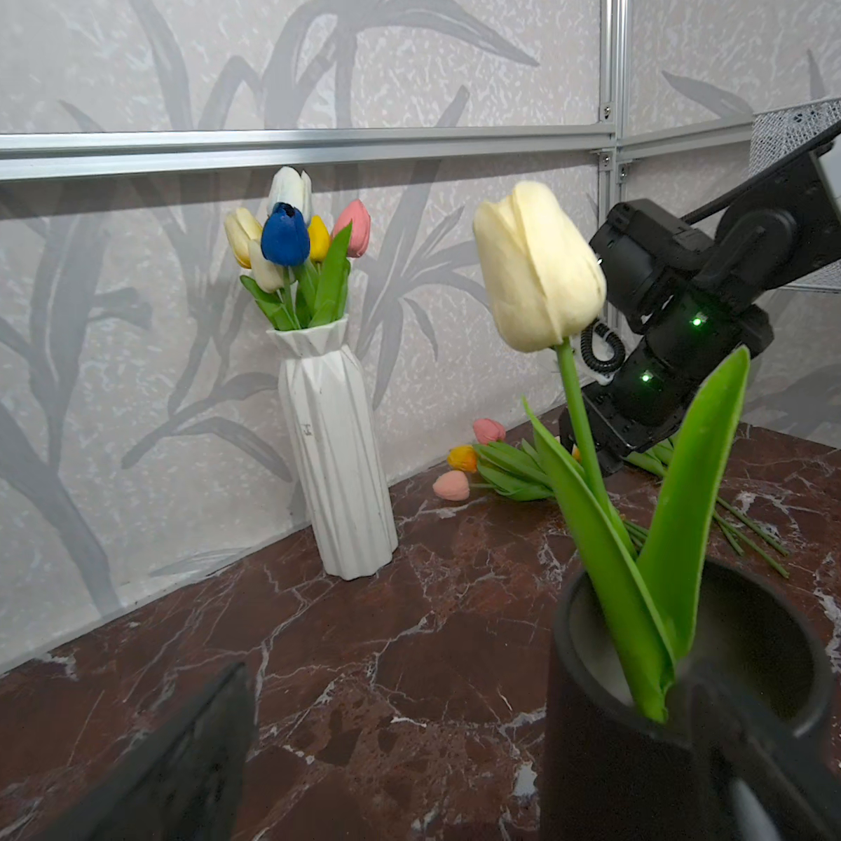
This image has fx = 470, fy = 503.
Query: From the wrist camera view, how far is the black vase at (614, 783) from the fingertips?
Result: 2 inches.
Query: To grab the white ribbed ceramic vase at (325, 401), do I steer left or right?
Result: Left.
Query: Distance from the jaw tips to the white ribbed ceramic vase at (325, 401) along the approach axis?
Result: 12 inches.
